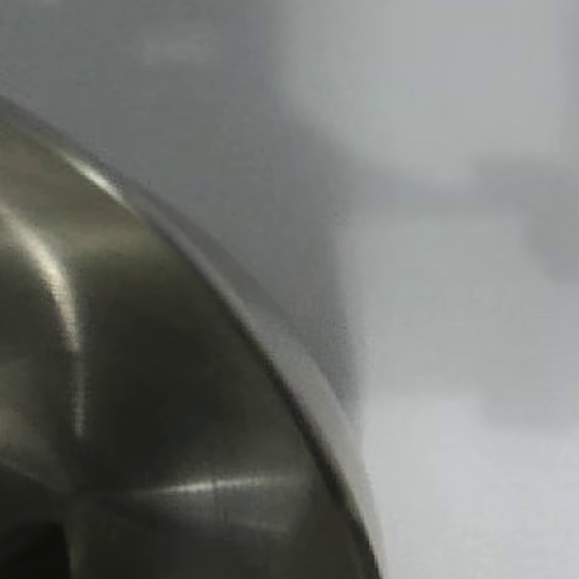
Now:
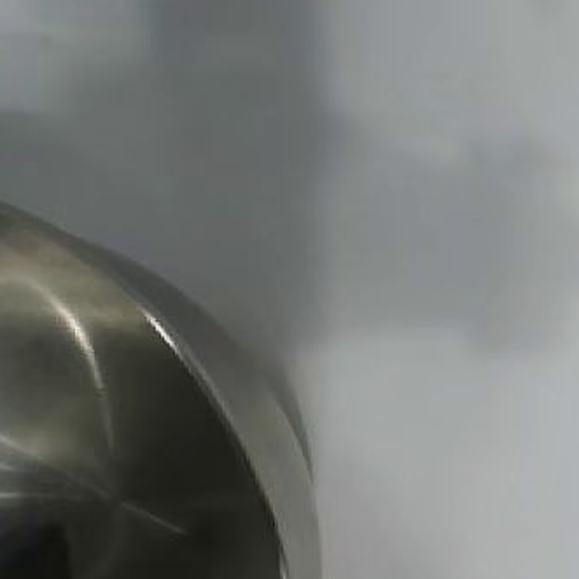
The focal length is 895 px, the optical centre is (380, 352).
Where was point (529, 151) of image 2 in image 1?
out of view
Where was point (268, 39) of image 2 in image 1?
out of view
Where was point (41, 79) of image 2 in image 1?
out of view
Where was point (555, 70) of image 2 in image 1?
out of view
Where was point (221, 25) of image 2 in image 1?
out of view
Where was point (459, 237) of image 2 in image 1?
[300, 19]
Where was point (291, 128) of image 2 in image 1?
out of view
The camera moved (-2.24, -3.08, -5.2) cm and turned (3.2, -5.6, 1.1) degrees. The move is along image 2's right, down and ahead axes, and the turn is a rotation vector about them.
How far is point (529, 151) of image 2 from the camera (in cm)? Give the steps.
In image 1: out of view, so can't triangulate
Estimated depth: about 25.9 cm
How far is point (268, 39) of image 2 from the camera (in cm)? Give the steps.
In image 1: out of view, so can't triangulate
Estimated depth: about 27.8 cm
